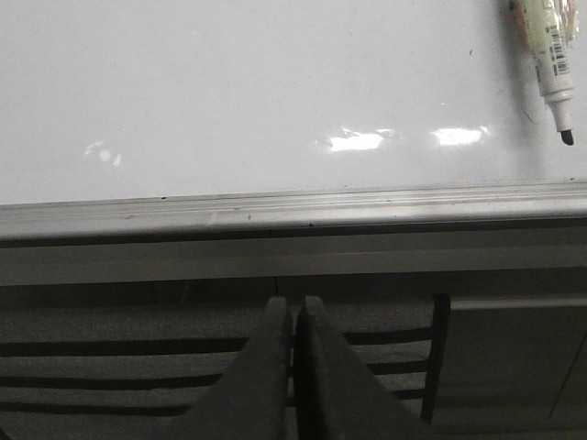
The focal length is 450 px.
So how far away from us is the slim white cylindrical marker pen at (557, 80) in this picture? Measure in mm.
From the look of it, the slim white cylindrical marker pen at (557, 80) is 220 millimetres from the camera.

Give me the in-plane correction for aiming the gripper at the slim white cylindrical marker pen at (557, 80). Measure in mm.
The in-plane displacement between the gripper axis and the slim white cylindrical marker pen at (557, 80) amounts to 129 millimetres to the right and 50 millimetres up.

